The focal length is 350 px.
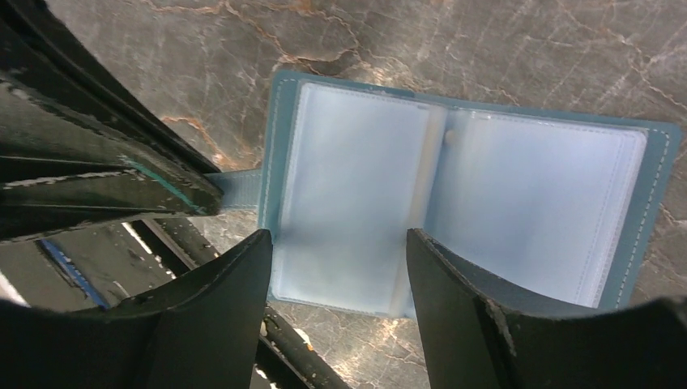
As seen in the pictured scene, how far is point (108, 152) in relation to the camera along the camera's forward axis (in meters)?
0.11

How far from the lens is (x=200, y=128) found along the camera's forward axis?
0.648 feet

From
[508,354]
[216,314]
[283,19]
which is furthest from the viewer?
[283,19]

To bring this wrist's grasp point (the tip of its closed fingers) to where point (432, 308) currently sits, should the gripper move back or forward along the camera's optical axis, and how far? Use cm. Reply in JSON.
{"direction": "back", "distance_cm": 4.0}

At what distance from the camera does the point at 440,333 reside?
0.10 metres

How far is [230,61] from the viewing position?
186 mm

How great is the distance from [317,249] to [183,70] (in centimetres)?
13.0

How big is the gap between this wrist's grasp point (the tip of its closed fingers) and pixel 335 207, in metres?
0.01

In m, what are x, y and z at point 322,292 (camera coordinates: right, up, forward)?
(-0.009, -0.044, 0.160)

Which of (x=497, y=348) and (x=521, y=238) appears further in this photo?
(x=521, y=238)

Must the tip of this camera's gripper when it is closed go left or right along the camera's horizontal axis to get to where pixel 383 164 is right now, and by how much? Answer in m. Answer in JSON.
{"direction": "right", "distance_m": 0.019}

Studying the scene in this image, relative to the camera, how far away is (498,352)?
63 millimetres

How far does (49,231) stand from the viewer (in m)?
0.12

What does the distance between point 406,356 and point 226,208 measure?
0.372ft

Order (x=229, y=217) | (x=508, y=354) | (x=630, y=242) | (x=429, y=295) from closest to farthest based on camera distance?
(x=508, y=354) → (x=429, y=295) → (x=630, y=242) → (x=229, y=217)

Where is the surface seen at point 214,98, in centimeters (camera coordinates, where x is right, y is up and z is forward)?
(-7.0, 5.4, 19.2)

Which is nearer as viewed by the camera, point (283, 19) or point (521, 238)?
point (521, 238)

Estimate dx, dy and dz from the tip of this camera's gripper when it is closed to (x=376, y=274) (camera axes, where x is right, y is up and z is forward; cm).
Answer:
(1.7, -1.8, 0.7)

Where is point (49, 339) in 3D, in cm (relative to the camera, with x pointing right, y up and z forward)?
(-3.5, -1.7, 4.1)

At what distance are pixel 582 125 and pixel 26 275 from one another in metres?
0.36

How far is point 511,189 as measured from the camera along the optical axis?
0.465 ft

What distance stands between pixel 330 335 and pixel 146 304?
130 mm

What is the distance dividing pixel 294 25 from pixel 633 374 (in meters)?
0.18

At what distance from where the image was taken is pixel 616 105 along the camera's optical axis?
13.5cm

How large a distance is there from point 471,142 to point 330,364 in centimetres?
13.5

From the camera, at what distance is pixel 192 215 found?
0.14 meters

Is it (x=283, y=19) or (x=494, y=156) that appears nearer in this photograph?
(x=494, y=156)
